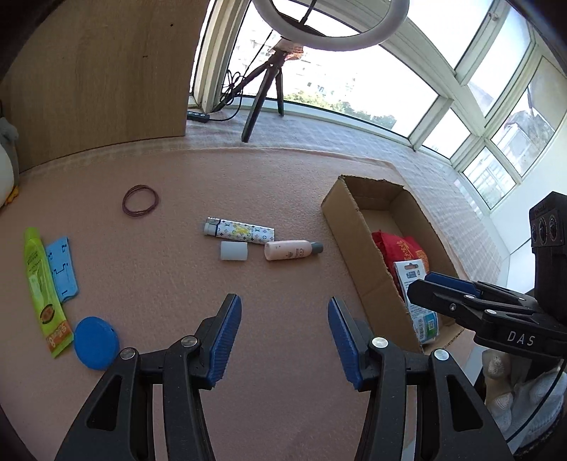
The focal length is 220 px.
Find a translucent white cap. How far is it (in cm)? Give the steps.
Position in the image: (233, 251)
Edge pixels: (220, 250), (248, 251)
Size in pixels = √((248 − 220)² + (251 − 250)²) = 28 px
Physical size ≈ 3.0 cm
Distance = focal length × physical size / size in pixels = 220 × 3.0 / 28 = 23.6 cm
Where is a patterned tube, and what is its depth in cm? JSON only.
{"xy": [239, 231], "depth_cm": 24.6}
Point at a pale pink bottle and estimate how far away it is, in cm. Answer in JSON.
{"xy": [292, 250], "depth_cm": 24.7}
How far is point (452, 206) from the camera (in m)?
0.63
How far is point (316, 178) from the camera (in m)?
0.38
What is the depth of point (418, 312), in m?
0.22
